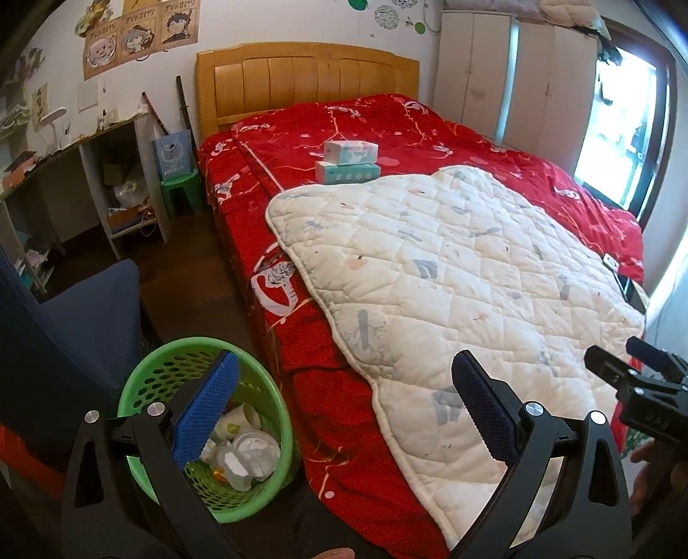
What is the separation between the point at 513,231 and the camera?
510mm

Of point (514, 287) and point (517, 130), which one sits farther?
point (517, 130)

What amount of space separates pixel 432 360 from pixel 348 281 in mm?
153

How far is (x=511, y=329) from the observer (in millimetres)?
290

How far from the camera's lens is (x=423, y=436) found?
0.715 feet

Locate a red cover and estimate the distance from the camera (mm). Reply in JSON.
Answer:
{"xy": [344, 129], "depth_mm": 1248}

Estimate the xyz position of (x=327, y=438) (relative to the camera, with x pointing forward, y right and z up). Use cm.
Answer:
(28.8, -2.4, -20.1)

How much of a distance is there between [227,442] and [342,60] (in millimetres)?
2167

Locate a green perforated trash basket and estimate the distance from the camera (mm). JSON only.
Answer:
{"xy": [151, 378], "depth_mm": 312}

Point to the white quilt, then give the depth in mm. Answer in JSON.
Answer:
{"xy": [452, 279], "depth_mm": 363}

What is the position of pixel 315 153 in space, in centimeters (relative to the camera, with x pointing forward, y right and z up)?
(83.3, -10.3, 42.3)

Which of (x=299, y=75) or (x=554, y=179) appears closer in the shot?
(x=554, y=179)

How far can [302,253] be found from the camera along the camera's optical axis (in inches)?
16.50

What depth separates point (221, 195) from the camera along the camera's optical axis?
0.785m

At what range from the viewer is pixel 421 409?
232 millimetres

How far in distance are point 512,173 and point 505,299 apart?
102.5cm

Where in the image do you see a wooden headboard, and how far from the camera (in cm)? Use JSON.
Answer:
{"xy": [305, 72], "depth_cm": 139.0}

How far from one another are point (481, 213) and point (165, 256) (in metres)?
1.471

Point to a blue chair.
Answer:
[77,327]

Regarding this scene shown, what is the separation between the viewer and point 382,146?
1.012 meters

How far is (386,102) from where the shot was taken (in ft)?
5.059

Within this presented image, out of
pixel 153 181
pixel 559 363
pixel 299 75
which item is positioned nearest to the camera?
pixel 559 363
